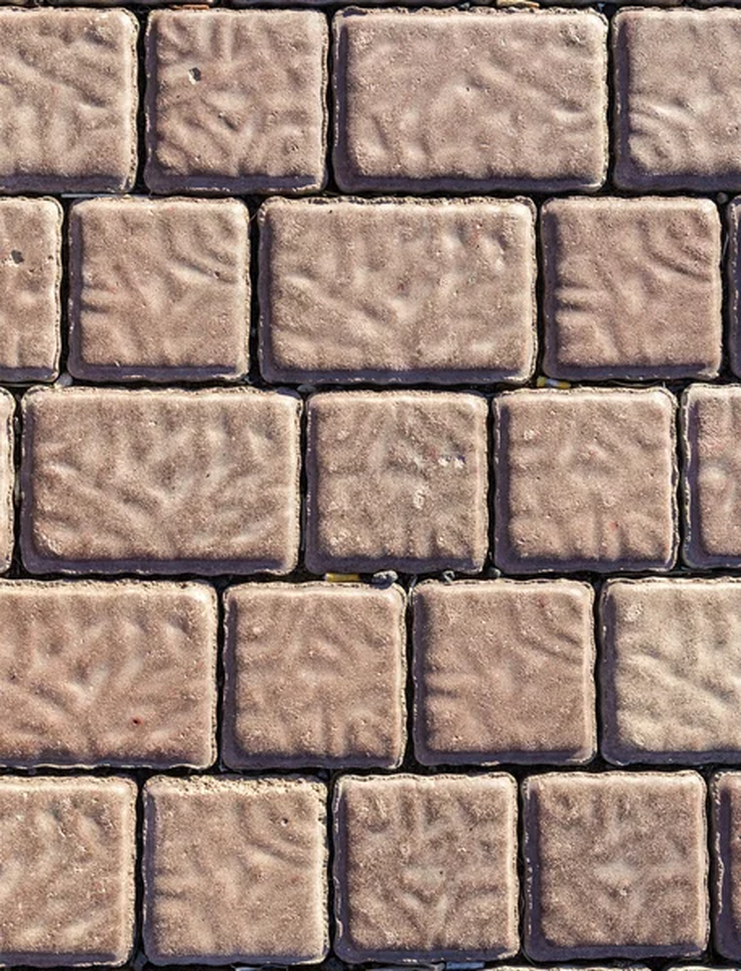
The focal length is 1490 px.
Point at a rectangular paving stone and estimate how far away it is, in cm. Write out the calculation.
Position in the image: (160, 479)
Edge pixels: (21, 479), (296, 483)
Span in pixels = sqrt((296 - 21)**2 + (483 - 479)**2) = 275 px
Actual span ~ 17.4 cm
Distance from the camera = focal length * actual span / span in pixels = 1490 * 17.4 / 275 = 94.3 cm
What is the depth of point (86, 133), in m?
0.95
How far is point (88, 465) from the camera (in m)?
0.94
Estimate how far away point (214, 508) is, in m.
0.94
